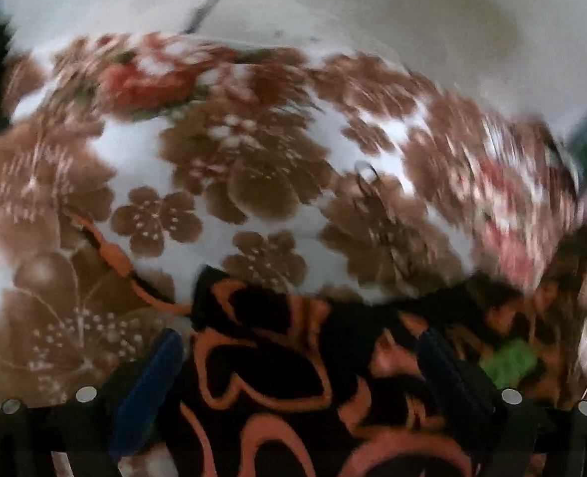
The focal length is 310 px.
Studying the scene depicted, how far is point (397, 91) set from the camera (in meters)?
0.482

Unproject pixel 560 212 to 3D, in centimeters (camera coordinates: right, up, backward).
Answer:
(81.5, 9.1, -67.8)

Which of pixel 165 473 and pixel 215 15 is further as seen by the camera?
pixel 215 15

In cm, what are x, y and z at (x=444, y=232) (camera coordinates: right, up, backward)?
(22.1, 1.0, -41.5)

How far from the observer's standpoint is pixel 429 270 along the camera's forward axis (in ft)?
1.169

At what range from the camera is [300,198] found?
0.344 metres

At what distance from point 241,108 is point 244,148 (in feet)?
0.236

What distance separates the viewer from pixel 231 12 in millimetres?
361

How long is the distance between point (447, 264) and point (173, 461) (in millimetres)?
381

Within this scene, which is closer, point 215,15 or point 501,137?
point 215,15

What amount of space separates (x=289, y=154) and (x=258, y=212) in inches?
3.78

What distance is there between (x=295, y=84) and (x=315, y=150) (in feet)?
0.394

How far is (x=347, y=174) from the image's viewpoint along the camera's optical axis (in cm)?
39.2

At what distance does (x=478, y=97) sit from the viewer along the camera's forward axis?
604 mm

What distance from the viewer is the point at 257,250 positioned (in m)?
0.288

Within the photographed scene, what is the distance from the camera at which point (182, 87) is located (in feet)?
1.096

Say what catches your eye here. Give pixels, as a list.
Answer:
- thin orange cord [113, 254]

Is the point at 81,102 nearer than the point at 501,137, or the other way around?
the point at 81,102
